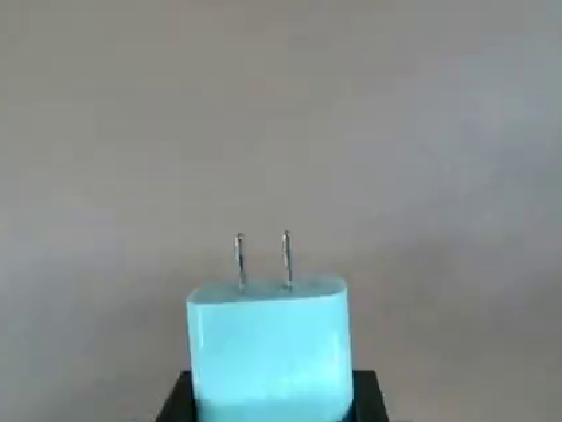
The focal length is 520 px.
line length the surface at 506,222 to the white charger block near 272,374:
15 cm
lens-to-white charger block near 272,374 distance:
13 cm
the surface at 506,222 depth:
23 cm
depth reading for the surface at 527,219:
23 cm
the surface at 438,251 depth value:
23 cm
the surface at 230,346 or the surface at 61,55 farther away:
The surface at 61,55
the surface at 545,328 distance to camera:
22 cm
